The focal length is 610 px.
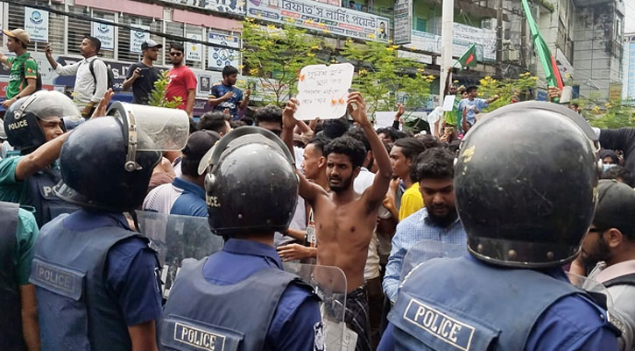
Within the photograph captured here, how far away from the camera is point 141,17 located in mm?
22750

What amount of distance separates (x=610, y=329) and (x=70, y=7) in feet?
72.3

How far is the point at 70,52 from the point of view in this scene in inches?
815

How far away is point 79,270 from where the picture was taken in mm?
2592

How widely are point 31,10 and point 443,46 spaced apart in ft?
42.8

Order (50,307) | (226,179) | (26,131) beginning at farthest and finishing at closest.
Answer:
(26,131)
(50,307)
(226,179)

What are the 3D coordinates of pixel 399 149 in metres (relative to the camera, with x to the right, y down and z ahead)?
(0.79, -0.25, 5.83)

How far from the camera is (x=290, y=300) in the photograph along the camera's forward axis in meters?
2.06

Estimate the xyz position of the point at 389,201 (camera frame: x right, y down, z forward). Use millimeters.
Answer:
(657, 236, 5582)

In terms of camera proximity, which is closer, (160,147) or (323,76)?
(160,147)

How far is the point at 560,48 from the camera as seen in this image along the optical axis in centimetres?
4744

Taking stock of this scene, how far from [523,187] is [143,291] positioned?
1.65 metres

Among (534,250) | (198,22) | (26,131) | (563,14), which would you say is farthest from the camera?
(563,14)

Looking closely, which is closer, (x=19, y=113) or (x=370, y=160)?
(x=19, y=113)

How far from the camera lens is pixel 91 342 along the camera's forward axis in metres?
2.63

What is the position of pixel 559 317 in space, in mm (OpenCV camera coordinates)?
(624, 365, 1574)

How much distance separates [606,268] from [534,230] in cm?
142

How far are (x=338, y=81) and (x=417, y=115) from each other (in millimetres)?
23422

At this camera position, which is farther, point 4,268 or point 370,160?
point 370,160

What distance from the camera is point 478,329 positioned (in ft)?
5.43

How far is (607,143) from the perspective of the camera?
7043mm

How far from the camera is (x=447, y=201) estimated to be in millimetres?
4062

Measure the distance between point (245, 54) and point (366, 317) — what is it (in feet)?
48.4
